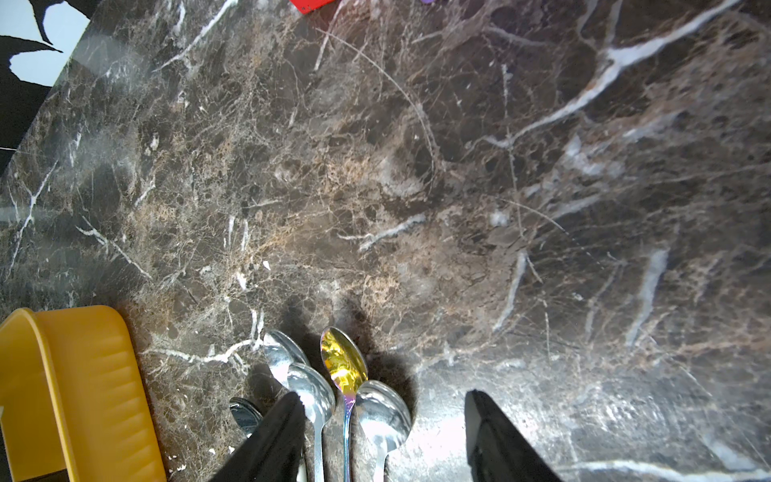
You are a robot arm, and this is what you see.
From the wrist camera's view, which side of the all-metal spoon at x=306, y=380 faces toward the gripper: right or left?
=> right
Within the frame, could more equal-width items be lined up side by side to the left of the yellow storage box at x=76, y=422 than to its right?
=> no
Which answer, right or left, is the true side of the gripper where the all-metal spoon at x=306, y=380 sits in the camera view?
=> left
